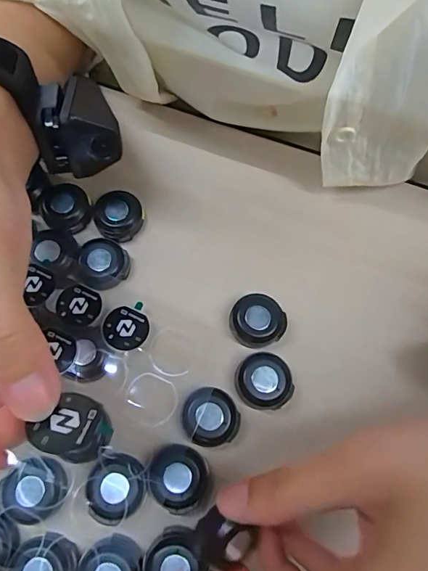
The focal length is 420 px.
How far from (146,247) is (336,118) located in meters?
0.13

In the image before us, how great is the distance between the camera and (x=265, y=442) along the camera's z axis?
22.4 centimetres

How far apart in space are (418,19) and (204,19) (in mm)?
111

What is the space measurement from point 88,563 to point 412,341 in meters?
0.21

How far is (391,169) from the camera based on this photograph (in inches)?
9.71

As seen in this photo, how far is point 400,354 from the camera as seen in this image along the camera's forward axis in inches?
9.73

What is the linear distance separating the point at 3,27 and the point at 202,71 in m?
0.12

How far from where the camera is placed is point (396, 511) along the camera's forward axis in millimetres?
133

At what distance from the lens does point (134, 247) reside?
0.832 ft

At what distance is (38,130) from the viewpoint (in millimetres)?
212

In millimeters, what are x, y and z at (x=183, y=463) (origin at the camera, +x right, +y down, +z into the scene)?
(-15, 88, 207)

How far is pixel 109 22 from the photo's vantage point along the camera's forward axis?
0.20m

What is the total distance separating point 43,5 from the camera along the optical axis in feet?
0.79

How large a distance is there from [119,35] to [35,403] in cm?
18.1

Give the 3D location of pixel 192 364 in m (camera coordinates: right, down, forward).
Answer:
(-0.012, 0.042, 0.225)

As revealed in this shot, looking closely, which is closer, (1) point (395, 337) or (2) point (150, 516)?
(2) point (150, 516)

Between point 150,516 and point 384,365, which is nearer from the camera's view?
point 150,516

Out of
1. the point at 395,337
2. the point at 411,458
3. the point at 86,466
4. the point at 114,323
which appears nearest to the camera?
the point at 411,458

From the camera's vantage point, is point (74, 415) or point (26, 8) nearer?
point (74, 415)

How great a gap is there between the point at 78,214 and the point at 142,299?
0.216 ft

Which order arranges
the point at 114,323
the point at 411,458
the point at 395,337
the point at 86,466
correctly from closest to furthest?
the point at 411,458 → the point at 86,466 → the point at 114,323 → the point at 395,337

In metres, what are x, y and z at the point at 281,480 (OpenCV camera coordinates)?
(0.026, 0.075, 0.164)

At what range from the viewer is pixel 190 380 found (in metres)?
0.22
